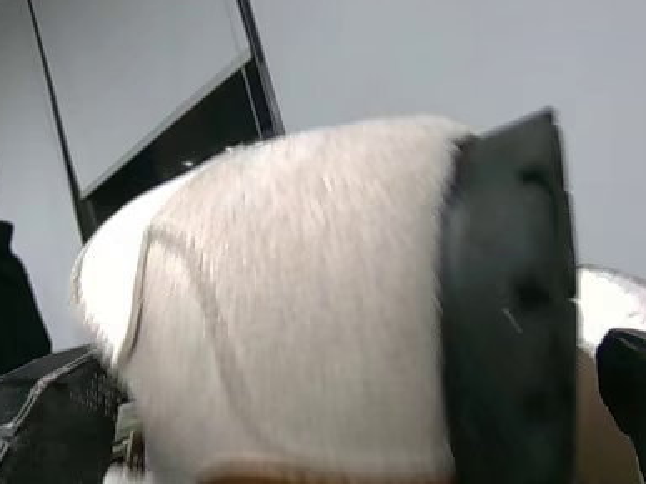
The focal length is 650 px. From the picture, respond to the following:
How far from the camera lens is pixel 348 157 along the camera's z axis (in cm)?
8.3

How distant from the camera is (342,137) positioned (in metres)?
0.087

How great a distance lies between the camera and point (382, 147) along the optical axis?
3.29 inches

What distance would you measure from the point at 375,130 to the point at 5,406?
0.056 meters

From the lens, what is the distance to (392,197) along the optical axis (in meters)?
0.077

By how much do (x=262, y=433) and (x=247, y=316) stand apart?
1.4 centimetres

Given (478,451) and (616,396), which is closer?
(478,451)

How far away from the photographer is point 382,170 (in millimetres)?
80

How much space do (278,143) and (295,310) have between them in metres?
0.027

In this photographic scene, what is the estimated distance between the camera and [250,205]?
0.082 m

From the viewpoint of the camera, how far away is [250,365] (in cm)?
7.6

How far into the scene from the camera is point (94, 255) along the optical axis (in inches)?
3.85

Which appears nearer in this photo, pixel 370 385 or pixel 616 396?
pixel 370 385

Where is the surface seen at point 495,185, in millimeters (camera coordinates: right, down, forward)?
(20, -6, 78)

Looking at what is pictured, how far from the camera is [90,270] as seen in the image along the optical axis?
0.096 m

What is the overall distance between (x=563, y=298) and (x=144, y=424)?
0.190 feet

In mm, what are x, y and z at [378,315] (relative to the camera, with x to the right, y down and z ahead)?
(6, 8, 72)

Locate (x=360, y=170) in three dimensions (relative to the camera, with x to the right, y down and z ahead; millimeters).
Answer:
(4, -8, 81)
